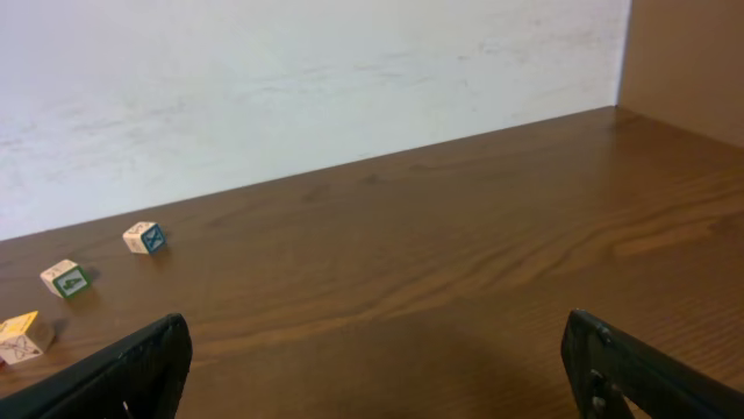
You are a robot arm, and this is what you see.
- the yellow cube at [21, 335] fingertip range: 0.40 m
